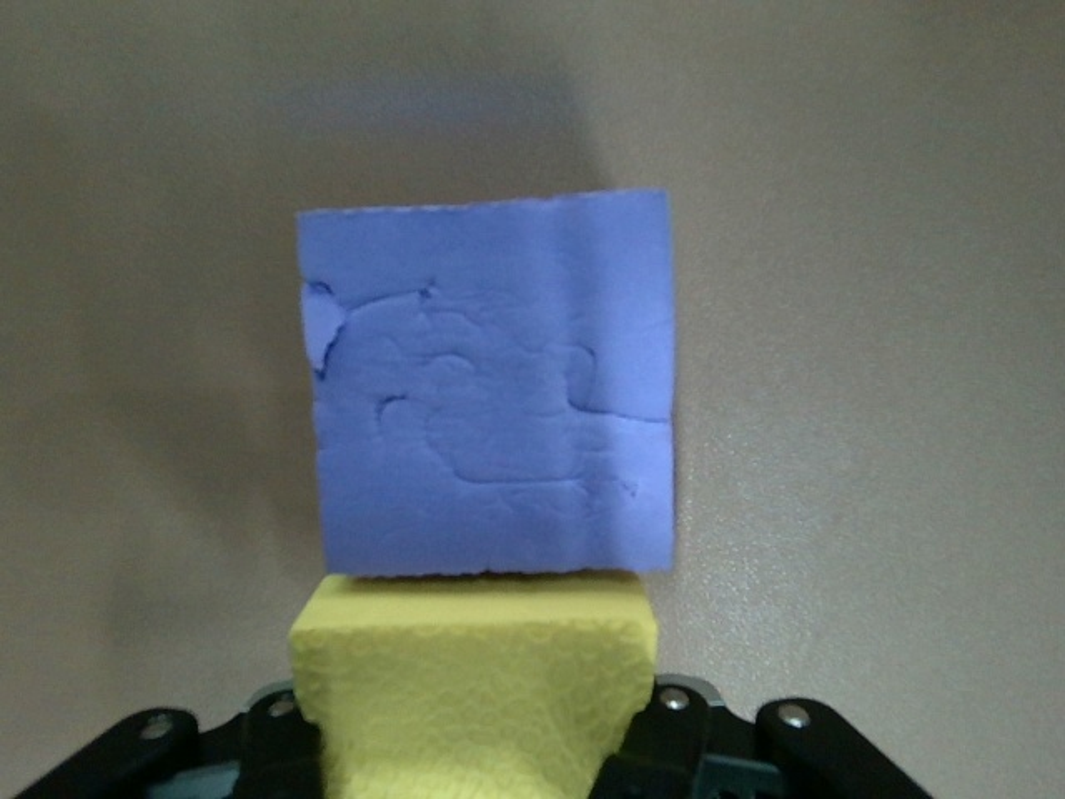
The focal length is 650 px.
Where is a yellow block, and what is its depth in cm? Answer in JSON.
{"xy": [460, 686], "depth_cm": 10.3}
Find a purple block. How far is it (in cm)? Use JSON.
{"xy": [490, 340], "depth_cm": 10.1}
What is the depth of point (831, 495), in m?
0.162
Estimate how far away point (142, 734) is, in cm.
10.3
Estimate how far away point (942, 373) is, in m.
0.156
